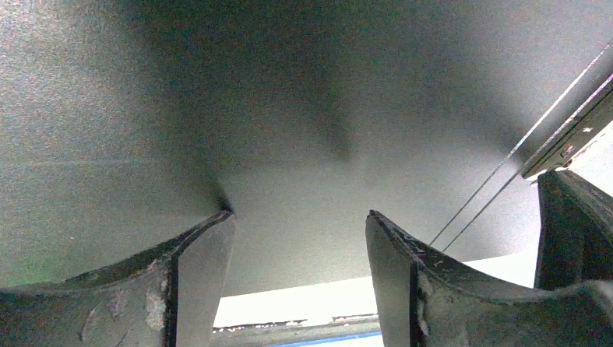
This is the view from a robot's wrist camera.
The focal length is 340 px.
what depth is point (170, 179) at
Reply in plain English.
The estimated depth of point (170, 179) from the camera is 4.9 in.

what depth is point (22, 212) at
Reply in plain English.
The estimated depth of point (22, 212) from the camera is 4.7 in.

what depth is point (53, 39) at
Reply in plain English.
The estimated depth of point (53, 39) from the camera is 3.2 in.

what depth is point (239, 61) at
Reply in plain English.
The estimated depth of point (239, 61) from the camera is 3.8 in.

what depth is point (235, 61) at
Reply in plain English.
The estimated depth of point (235, 61) from the camera is 3.8 in.

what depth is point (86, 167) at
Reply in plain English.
The estimated depth of point (86, 167) from the camera is 4.4 in.

